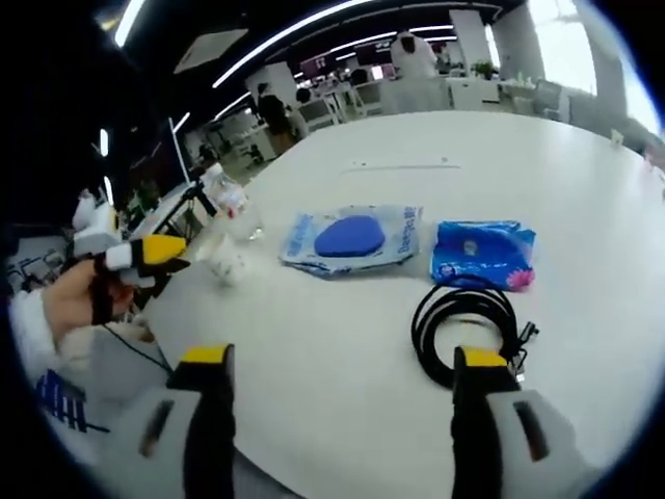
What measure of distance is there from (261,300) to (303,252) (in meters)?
0.101

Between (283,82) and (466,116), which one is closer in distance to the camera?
(466,116)

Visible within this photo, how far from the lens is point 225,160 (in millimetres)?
4729

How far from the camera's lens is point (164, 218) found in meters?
0.467

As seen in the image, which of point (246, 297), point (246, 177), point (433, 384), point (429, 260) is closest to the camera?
point (433, 384)

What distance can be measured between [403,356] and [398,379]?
0.99 inches

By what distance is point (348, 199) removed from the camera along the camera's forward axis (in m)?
0.424

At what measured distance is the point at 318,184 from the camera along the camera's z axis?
52.0 centimetres

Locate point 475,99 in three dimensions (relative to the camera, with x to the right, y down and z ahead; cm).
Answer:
(172.3, -198.8, 189.3)

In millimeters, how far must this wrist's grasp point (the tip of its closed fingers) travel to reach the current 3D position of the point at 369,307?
117

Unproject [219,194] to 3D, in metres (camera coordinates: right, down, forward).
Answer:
(-0.237, -0.112, 0.363)

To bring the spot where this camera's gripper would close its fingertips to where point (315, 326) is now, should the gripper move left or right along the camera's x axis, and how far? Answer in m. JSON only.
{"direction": "left", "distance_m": 0.043}

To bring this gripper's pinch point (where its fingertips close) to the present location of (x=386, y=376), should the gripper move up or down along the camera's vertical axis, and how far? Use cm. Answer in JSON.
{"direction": "down", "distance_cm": 6.3}

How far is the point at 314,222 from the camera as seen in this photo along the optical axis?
0.374 meters

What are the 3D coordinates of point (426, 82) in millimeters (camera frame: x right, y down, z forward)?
(487, -984, 903)

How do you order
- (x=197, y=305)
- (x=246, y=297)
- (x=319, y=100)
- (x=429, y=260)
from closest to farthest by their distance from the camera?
(x=429, y=260)
(x=246, y=297)
(x=197, y=305)
(x=319, y=100)

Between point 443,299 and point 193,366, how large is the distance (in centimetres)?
21.9

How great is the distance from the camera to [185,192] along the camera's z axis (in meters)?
0.518

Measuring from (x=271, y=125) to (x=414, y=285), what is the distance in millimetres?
3712

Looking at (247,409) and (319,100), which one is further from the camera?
(319,100)

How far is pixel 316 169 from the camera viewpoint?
1.974 ft

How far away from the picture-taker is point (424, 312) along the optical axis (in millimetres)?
215

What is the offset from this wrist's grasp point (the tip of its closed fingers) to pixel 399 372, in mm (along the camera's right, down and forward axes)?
(43, 58, 52)

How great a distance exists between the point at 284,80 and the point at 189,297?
19.764 feet

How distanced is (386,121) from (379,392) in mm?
945

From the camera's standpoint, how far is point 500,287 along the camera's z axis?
19.4cm

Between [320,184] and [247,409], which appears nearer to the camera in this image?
[247,409]
